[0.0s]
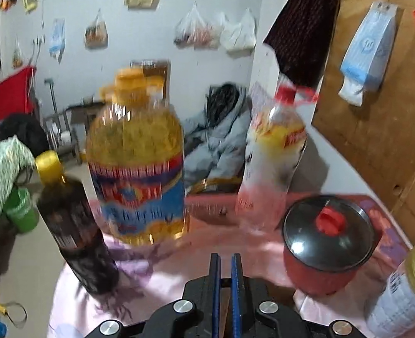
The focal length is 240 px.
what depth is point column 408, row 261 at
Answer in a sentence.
The range from the camera to point column 408, row 261 is 26.2 cm.
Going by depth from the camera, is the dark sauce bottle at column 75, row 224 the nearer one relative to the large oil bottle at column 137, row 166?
Yes.
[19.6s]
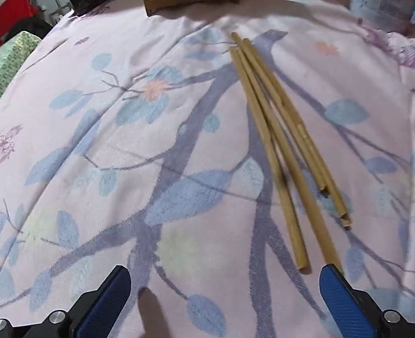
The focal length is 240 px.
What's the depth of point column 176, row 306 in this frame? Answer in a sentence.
In camera coordinates, point column 176, row 306 has a depth of 10.9 cm.
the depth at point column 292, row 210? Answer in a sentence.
From the viewpoint of this photo, point column 292, row 210 is 13.0 cm away.
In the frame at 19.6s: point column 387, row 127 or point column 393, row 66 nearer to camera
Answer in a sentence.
Between point column 387, row 127 and point column 393, row 66, the one closer to the camera is point column 387, row 127.
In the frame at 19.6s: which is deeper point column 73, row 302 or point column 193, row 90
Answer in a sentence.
Between point column 73, row 302 and point column 193, row 90, the more distant from the lens is point column 193, row 90.
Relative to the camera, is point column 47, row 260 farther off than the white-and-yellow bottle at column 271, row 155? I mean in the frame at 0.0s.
Yes.
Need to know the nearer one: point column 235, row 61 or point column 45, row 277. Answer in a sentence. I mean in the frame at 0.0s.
Of point column 235, row 61 and point column 45, row 277, the lower depth value goes to point column 45, row 277.
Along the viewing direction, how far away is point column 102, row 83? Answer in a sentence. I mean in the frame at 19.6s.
Point column 102, row 83 appears at a camera distance of 21.6 cm.
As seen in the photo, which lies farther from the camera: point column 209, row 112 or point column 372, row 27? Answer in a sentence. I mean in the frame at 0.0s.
Of point column 209, row 112 and point column 372, row 27, the one farther from the camera is point column 209, row 112.
